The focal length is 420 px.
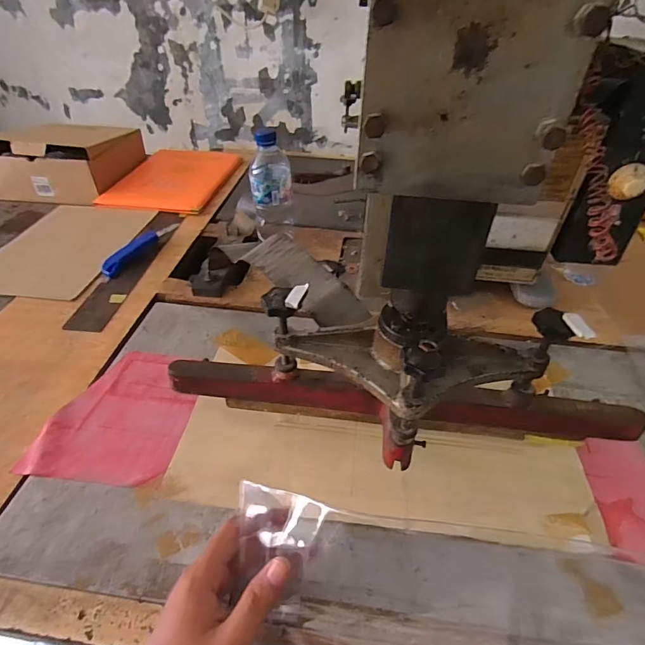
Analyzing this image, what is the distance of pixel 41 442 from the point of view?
481 mm

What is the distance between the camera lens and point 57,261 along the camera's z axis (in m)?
0.764

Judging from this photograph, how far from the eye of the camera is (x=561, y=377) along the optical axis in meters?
0.578

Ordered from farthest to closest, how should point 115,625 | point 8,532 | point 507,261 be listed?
point 507,261
point 8,532
point 115,625

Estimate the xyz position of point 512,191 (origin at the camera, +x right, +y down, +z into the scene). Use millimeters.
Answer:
(119, -82, 263)

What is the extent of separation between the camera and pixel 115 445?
18.98 inches

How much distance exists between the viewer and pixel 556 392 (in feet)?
1.848

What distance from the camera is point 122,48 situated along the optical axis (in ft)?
5.281

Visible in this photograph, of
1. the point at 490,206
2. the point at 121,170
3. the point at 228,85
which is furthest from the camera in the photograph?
the point at 228,85

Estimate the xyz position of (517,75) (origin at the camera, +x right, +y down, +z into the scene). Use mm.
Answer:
(104, -132, 224)

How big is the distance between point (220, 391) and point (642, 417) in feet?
1.455

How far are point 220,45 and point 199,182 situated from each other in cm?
85.7

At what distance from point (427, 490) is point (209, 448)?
246 millimetres

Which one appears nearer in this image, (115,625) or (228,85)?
(115,625)

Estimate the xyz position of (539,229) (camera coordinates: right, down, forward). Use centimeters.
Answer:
(29.3, -12.5, 56.7)

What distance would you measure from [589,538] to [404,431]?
223mm

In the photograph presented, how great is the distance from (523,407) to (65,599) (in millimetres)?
456

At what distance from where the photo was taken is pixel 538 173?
252mm

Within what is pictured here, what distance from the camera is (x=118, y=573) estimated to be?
38.0cm

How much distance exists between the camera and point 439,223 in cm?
29.4

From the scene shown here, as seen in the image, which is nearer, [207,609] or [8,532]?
[207,609]

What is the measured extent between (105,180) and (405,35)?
0.947 m

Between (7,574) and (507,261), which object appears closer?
(7,574)
